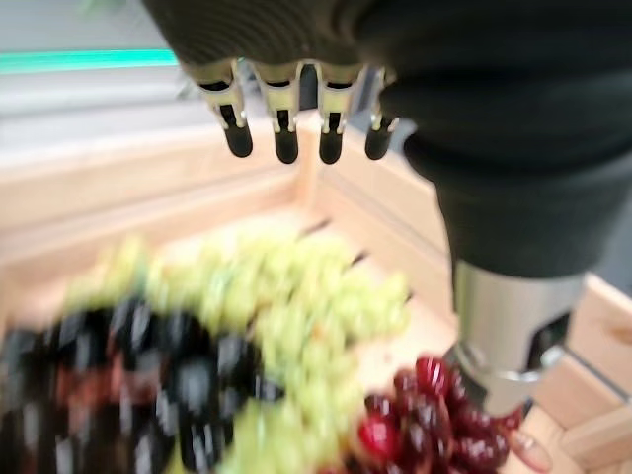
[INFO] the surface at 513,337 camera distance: 74 millimetres.
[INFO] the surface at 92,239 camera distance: 281 millimetres.
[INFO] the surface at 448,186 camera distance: 61 millimetres.
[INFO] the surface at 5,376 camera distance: 170 millimetres.
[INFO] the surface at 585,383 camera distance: 249 millimetres.
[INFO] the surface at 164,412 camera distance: 175 millimetres.
